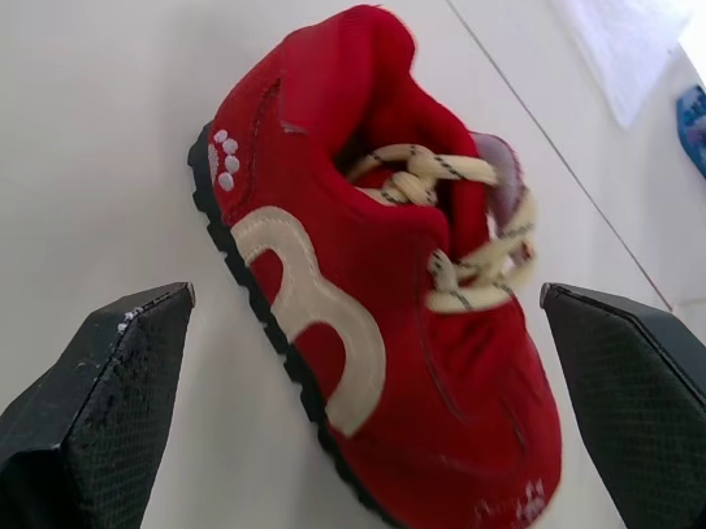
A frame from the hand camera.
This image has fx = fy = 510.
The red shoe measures 7.6 cm across.
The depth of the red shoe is 12.5 cm.
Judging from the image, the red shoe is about 14.5 cm long.
